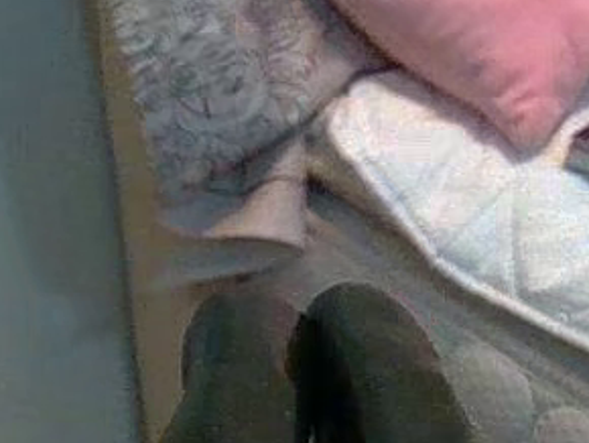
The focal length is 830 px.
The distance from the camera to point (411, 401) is seven centimetres.
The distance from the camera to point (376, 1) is sixty-one centimetres.
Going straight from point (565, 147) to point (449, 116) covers eight centimetres.
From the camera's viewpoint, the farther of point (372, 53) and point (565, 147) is point (372, 53).
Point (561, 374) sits forty-nine centimetres from the camera.
